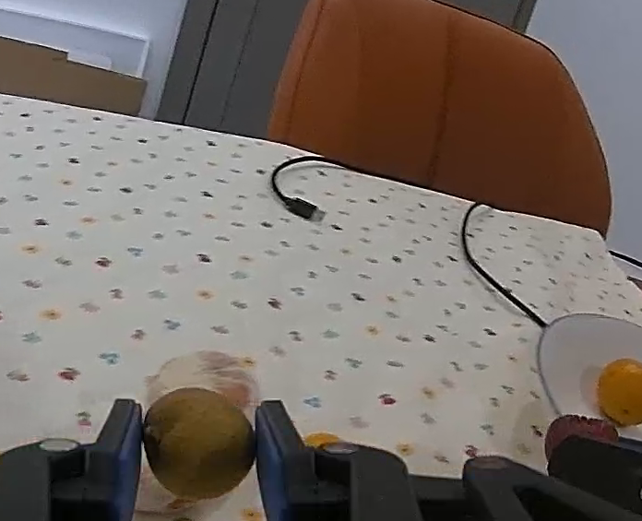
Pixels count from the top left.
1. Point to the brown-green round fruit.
(198, 442)
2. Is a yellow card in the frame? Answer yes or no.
no
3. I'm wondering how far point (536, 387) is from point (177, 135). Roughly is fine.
0.32 meters
